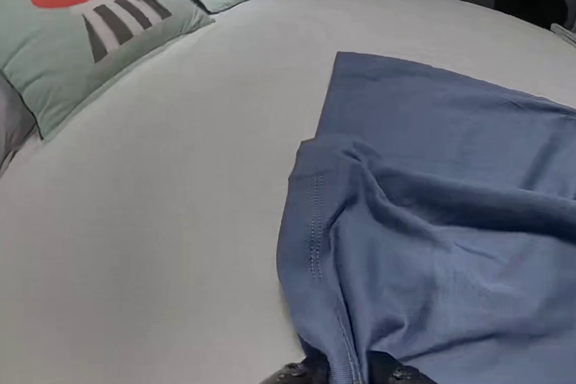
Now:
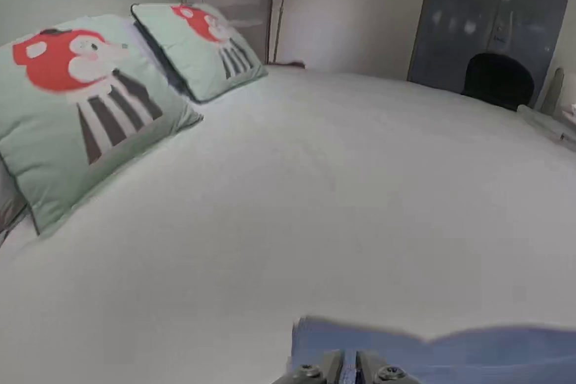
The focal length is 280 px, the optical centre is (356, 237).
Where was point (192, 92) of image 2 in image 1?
[203, 4]
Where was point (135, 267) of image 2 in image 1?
[133, 131]
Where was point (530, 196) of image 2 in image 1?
[568, 86]
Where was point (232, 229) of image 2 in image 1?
[239, 85]
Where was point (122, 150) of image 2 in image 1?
[129, 49]
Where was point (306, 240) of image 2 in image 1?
[321, 86]
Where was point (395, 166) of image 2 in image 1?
[421, 41]
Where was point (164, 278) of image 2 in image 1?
[161, 132]
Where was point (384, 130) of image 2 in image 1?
[407, 19]
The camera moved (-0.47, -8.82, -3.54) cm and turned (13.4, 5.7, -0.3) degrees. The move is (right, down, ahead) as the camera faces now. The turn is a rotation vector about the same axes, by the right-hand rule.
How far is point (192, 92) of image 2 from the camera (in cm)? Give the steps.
Match in image 1: (203, 4)
Lens distortion: too large to triangulate
Depth by eye ≈ 60.1 cm
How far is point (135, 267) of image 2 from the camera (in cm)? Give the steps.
Match in image 1: (133, 131)
Lens distortion: too large to triangulate
Depth by eye ≈ 23.4 cm
